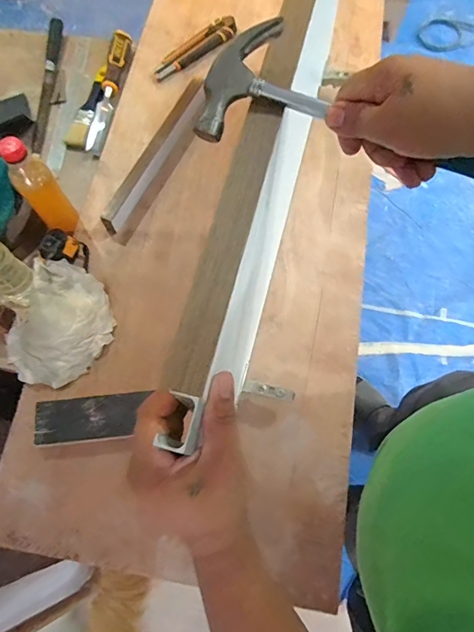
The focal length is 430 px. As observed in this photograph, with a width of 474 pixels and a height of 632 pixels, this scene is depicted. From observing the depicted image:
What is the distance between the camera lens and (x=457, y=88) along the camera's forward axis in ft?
0.87

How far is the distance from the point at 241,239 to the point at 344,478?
1.215 ft

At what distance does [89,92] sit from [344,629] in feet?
3.00

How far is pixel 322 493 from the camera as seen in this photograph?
527 mm

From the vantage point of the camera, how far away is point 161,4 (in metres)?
0.85

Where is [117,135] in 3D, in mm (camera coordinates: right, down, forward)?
(-210, -318, 756)

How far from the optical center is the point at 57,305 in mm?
618

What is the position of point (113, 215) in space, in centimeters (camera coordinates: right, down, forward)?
(-19.5, -15.9, 67.8)

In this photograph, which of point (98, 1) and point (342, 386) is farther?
point (98, 1)

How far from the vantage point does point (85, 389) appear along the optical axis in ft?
1.90

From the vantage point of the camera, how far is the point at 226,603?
11.76 inches

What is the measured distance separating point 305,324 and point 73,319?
1.095 feet

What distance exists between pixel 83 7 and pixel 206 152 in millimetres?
1859

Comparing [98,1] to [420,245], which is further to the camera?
[98,1]

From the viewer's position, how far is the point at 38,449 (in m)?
0.55

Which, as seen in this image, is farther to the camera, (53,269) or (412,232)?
(412,232)

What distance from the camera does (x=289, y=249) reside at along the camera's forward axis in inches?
26.02

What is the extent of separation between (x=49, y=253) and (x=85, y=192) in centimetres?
13.6

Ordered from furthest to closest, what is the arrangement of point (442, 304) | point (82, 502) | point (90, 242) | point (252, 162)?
point (442, 304), point (90, 242), point (82, 502), point (252, 162)

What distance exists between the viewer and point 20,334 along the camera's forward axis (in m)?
0.61

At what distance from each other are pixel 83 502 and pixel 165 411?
0.33m

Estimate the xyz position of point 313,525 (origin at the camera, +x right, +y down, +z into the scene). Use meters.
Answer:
(0.092, 0.253, 0.518)

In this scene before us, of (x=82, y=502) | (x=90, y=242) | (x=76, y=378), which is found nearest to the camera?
(x=82, y=502)
